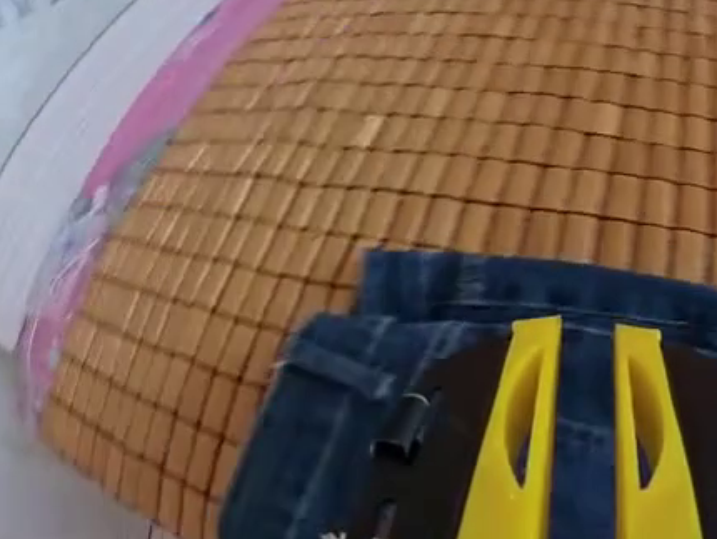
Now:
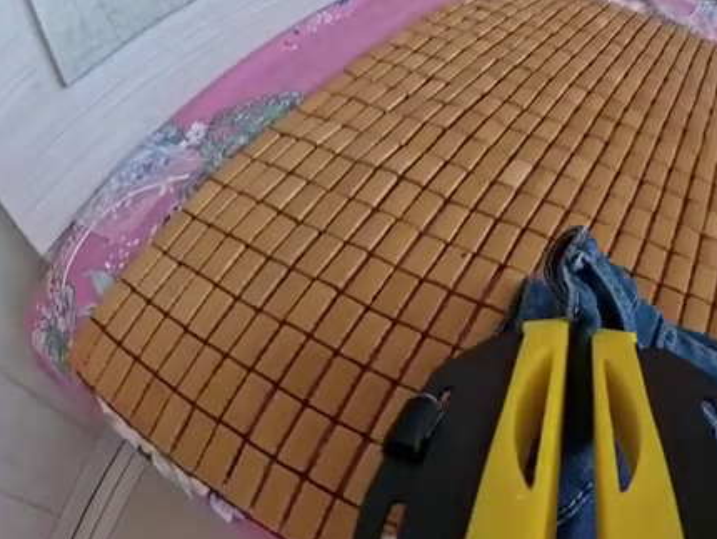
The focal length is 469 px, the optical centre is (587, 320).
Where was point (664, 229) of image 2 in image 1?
[537, 140]
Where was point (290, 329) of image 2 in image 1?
[178, 366]
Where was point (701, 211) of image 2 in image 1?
[586, 106]
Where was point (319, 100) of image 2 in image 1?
[190, 125]
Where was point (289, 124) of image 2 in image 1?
[166, 159]
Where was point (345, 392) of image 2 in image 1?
[225, 416]
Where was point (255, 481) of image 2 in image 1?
[176, 516]
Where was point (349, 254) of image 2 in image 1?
[216, 275]
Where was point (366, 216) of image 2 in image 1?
[228, 231]
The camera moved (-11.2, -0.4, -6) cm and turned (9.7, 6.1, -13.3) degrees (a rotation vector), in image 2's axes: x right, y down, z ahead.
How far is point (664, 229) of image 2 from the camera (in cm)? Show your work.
In image 1: (537, 140)
Lens distortion: too large to triangulate
Depth by eye ≈ 39.2 cm
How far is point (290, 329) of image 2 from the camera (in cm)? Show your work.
In image 1: (178, 366)
Lens distortion: too large to triangulate
Depth by eye ≈ 27.1 cm
